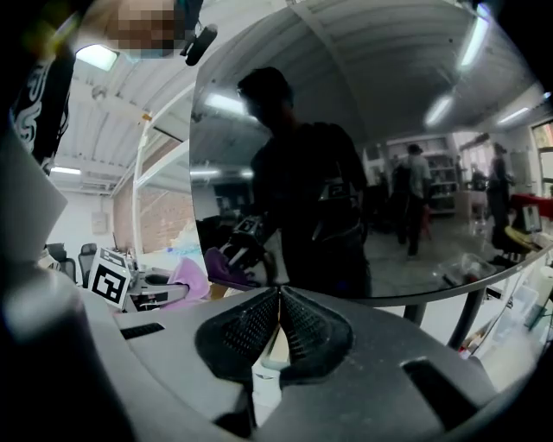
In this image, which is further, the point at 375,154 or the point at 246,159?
the point at 246,159

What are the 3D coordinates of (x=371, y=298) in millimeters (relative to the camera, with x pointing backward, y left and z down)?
(-141, -126, 104)

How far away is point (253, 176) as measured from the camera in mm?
188

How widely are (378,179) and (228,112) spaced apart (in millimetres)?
274

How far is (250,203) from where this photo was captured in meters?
0.191

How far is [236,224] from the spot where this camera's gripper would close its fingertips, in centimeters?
13.5

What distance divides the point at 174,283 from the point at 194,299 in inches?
2.47

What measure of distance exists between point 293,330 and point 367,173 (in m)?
0.167

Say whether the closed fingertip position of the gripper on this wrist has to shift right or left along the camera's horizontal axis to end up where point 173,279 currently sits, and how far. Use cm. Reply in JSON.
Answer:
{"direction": "left", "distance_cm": 22.3}

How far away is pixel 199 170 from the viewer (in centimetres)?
25.3

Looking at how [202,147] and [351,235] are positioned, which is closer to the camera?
[351,235]

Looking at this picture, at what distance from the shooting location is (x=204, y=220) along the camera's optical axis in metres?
0.263

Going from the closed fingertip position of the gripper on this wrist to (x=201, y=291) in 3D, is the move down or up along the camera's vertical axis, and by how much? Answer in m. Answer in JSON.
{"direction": "down", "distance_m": 0.109}

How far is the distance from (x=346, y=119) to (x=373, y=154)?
5.2 centimetres

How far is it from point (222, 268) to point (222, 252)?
0.038 m

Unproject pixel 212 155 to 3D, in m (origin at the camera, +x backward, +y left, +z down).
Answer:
(-0.228, 0.133, -0.134)

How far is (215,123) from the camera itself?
8.48 inches

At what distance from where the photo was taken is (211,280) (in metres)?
0.288

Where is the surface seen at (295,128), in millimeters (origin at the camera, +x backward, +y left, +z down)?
(-146, -20, -122)

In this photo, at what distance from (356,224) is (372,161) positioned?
0.240ft

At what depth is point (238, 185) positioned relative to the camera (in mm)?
204

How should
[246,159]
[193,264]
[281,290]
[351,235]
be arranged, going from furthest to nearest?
[193,264] > [246,159] > [351,235] > [281,290]

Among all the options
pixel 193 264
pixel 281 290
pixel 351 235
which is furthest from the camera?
pixel 193 264

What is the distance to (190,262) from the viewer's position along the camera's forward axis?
26.4 cm

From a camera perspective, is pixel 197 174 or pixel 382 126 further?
pixel 197 174

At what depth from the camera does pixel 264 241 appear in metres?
0.188

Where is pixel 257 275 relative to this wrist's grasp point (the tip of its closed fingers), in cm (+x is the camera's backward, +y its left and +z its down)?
(-11.1, 3.1, 4.0)
